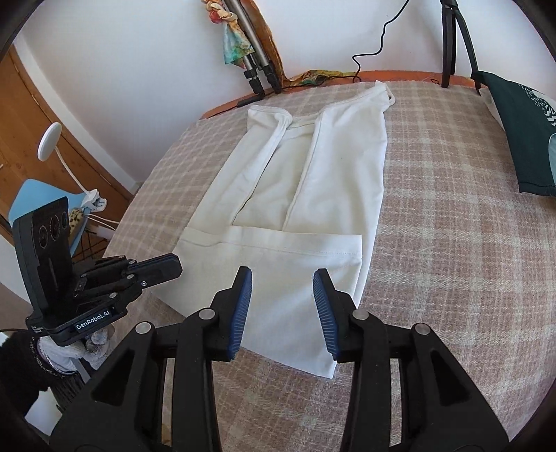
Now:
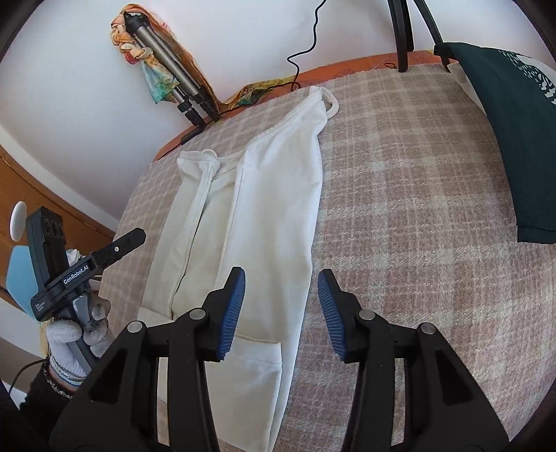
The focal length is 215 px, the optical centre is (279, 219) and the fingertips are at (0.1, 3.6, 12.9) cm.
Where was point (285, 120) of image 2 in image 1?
[358, 97]
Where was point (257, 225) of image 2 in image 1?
[335, 163]
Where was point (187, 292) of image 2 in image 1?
[257, 208]
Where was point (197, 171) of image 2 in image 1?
[271, 121]
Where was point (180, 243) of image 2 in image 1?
[250, 171]
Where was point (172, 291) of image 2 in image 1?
[234, 210]
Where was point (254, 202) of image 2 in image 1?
[333, 146]
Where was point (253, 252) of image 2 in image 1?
[332, 180]
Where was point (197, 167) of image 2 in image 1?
[272, 117]
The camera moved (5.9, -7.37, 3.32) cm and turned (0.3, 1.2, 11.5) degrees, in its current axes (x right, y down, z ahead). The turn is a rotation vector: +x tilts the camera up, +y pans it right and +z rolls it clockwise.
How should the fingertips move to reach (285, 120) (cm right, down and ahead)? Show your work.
Same point in image 1: (358, 97)
Lens distortion: too large to triangulate
Depth ≈ 20.2 cm
Right of the camera ≈ 0.7 cm
Down from the camera ≈ -10.1 cm
Offset = (right, down, depth) − fingertips = (0.7, -10.1, 20.2) − (0.1, 3.6, 12.9) = (0.6, -13.7, 7.3) cm
Between the fingers? no
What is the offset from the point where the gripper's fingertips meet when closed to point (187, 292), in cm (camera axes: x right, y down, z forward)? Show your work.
Same point in image 1: (257, 208)
Lens distortion: too large to triangulate
Depth ≈ 18.2 cm
Right of the camera ≈ -8.7 cm
Down from the camera ≈ 6.9 cm
Offset = (right, down, depth) − fingertips = (-8.7, 6.9, 18.2) − (0.1, 3.6, 12.9) = (-8.8, 3.3, 5.3) cm
Between the fingers? no
